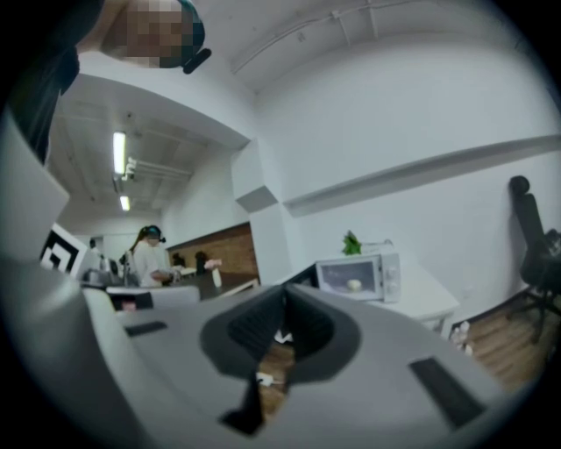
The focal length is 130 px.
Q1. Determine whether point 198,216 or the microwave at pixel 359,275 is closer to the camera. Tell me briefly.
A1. Should be the microwave at pixel 359,275.

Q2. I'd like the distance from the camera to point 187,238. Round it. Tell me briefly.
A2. I'd estimate 2.6 m.

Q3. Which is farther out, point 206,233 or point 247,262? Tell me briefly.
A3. My answer is point 206,233.

